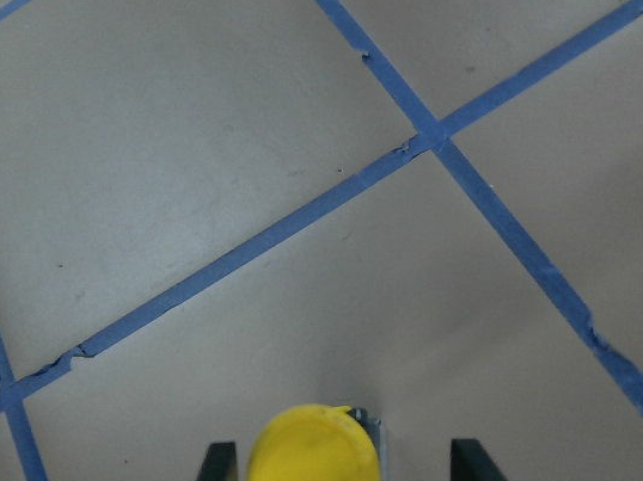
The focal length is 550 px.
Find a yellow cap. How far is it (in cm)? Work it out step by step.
Location: (313, 466)
Endpoints: (247, 477), (379, 477)
Size in pixels = 379 - 247 = 132 px
Physical size ~ 3.7 cm
Distance = focal length * physical size / size in pixels = 550 * 3.7 / 132 = 15.4 cm
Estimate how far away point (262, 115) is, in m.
0.287
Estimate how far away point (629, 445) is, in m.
0.203
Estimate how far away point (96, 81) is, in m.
0.321
